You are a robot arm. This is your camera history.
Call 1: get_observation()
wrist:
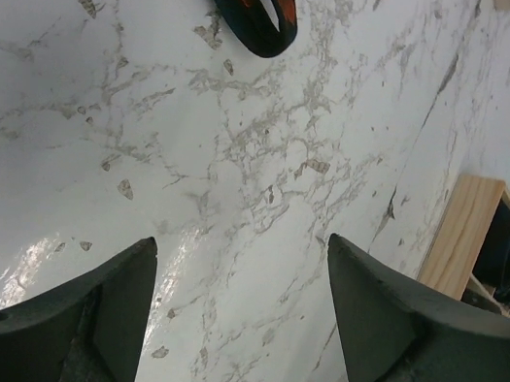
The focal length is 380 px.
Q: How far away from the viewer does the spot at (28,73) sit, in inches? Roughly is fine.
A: 6 inches
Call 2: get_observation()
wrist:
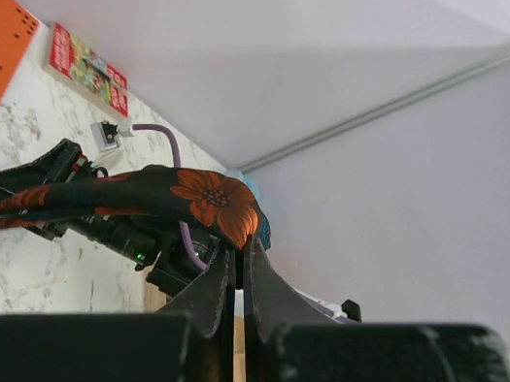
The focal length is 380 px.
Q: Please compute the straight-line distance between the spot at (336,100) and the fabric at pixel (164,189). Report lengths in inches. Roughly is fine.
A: 39 inches
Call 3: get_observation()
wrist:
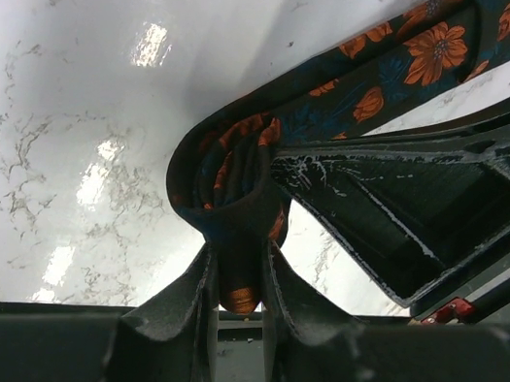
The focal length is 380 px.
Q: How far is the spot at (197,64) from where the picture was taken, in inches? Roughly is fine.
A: 6 inches
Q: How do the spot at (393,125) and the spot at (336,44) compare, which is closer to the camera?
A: The spot at (336,44)
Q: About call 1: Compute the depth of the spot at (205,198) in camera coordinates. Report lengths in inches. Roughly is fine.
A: 9 inches
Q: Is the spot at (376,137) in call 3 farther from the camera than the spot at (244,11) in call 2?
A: No
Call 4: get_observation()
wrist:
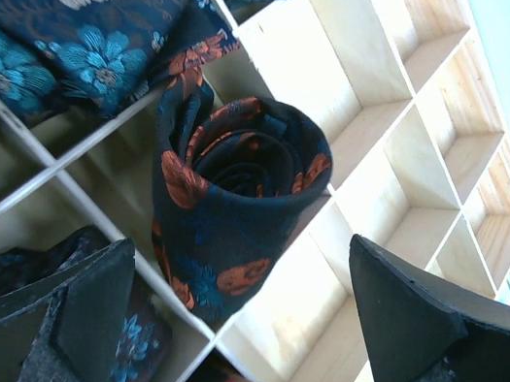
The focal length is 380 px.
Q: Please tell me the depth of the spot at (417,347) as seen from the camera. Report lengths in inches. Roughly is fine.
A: 4 inches
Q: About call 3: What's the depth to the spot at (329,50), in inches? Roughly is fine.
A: 8 inches
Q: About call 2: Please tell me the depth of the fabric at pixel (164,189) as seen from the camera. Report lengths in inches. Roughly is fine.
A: 6 inches
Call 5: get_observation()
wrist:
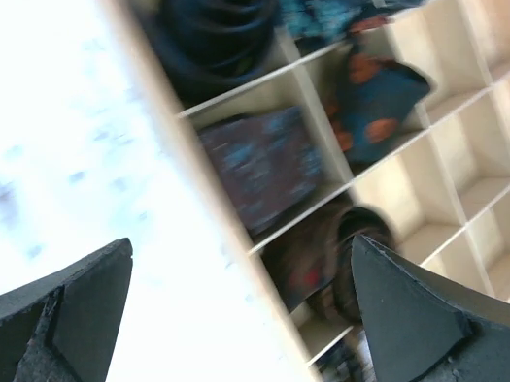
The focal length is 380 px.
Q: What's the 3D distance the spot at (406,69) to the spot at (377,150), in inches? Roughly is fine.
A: 3 inches
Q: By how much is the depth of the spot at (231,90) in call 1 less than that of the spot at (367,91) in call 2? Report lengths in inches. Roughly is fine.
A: 33 inches
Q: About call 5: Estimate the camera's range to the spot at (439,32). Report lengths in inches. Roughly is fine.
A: 17 inches
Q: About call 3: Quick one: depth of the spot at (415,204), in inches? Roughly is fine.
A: 6 inches
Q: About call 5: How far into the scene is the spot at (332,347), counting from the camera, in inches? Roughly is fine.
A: 13 inches
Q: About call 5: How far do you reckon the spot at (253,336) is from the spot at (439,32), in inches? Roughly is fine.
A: 15 inches
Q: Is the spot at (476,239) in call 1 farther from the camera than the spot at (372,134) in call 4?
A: Yes
